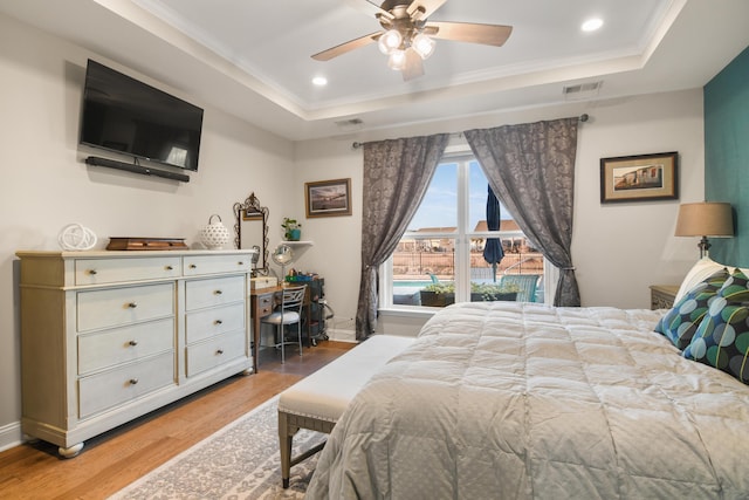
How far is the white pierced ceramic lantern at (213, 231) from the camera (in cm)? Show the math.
Opposite edges: (215, 214), (215, 249)
Physical size ≈ 32.4 cm
Size in the image = 249 - 214 = 35 px
Focal length ≈ 360 px
Depth = focal length * physical size / size in the image = 360 * 32.4 / 35 = 333.3 cm
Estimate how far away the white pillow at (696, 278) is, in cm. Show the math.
Opposite edges: (673, 303), (735, 268)
Physical size ≈ 42.6 cm
Size in the image = sqrt((735 - 673)^2 + (303 - 268)^2) = 71 px
Depth = focal length * physical size / size in the image = 360 * 42.6 / 71 = 216.0 cm
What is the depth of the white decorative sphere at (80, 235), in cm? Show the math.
Opposite edges: (58, 236), (97, 236)
Physical size ≈ 25.9 cm
Size in the image = 97 - 58 = 39 px
Depth = focal length * physical size / size in the image = 360 * 25.9 / 39 = 239.1 cm
